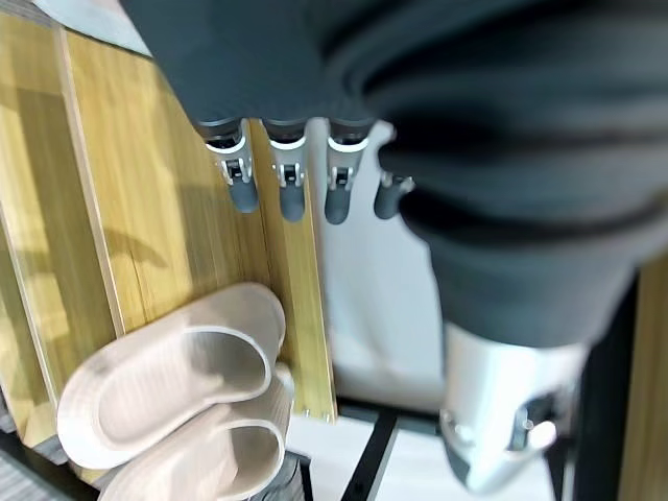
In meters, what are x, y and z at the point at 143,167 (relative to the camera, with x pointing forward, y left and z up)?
(0.282, 0.170, 0.089)

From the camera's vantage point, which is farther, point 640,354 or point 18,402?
point 18,402

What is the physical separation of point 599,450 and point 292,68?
0.699ft

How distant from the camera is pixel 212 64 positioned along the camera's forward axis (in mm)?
72

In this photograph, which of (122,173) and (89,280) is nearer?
(122,173)

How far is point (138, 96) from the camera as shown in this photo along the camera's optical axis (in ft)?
0.905

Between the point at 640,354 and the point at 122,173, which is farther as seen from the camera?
the point at 122,173

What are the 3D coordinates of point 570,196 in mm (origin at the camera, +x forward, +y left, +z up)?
(43, -31, 10)

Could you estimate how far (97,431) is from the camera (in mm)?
225

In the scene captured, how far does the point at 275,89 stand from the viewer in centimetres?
7.8

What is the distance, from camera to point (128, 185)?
0.893ft

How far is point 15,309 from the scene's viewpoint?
0.451m

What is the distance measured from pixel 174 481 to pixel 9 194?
331 mm

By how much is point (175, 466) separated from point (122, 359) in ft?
0.377

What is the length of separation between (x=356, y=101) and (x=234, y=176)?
0.101m

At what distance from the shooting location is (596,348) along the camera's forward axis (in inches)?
5.87

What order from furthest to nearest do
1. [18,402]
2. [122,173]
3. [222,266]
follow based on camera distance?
[18,402] → [222,266] → [122,173]

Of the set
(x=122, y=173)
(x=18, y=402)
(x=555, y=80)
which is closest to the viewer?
(x=555, y=80)

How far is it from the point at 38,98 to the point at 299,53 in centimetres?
44.8

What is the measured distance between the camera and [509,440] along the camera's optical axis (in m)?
0.062

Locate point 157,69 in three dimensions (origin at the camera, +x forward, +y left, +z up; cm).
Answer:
(29.1, 16.4, 18.1)

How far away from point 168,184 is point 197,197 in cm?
3.3

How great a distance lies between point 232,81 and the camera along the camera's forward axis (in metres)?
0.077
